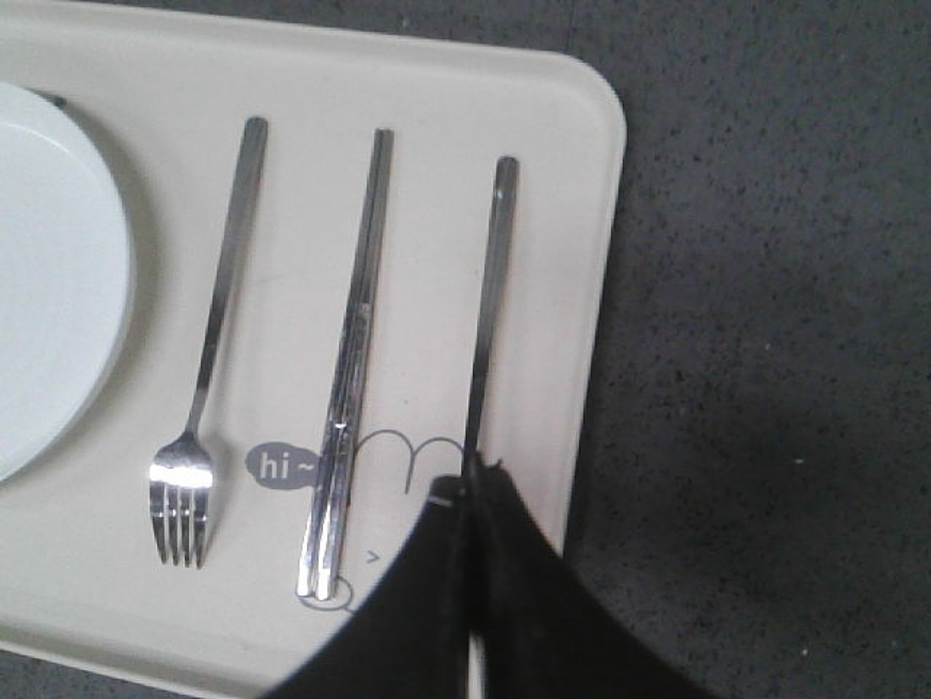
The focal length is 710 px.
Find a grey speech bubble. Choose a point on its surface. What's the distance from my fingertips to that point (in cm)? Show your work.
Where the fingertips would meet: at (479, 529), depth ≈ 11.7 cm
Grey speech bubble: at (280, 465), depth ≈ 28.6 cm
Forward = object depth − fingertip depth = 28.6 − 11.7 = 16.9 cm
Right of the fingertips ≈ -7.5 cm
Down from the fingertips ≈ 2.1 cm
Straight-line distance = √(forward² + right² + down²) = √(16.9² + (-7.5)² + 2.1²) = 18.6 cm
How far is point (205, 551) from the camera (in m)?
0.283
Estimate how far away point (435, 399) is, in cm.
28.4
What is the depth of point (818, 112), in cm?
29.0
